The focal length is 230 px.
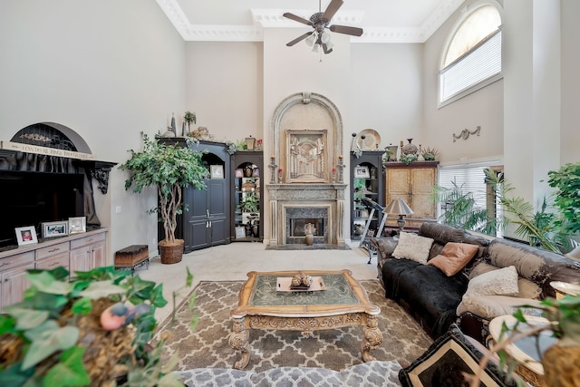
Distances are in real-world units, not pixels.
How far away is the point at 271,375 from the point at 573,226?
3.03m

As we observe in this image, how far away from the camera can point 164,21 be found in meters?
5.14

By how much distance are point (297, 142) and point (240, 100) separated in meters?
2.02

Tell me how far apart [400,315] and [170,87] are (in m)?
6.27

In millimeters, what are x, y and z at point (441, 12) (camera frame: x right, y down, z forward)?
(3475, -4149, 5289)

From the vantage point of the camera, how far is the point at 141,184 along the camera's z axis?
151 inches

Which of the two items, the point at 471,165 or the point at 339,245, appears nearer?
the point at 471,165

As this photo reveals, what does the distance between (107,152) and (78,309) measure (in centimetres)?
400

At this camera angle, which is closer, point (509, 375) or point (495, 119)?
point (509, 375)

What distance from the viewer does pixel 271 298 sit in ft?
7.05

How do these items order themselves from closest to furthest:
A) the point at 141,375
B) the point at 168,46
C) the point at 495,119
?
the point at 141,375, the point at 495,119, the point at 168,46

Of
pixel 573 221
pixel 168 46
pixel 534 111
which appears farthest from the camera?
pixel 168 46

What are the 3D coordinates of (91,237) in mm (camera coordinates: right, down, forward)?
(-2630, 590, 3068)

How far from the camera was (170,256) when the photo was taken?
14.1 feet

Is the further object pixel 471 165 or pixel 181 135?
pixel 181 135

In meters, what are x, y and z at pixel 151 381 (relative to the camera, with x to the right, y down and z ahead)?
(-0.29, 0.40, 0.49)

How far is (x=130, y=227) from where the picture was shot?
4012 millimetres

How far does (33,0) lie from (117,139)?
173cm

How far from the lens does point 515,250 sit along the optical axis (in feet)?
7.07

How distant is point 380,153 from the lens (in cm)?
592

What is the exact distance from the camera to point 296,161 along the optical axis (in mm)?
5766

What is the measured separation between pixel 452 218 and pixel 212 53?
678cm

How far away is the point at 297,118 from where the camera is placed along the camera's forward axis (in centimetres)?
585
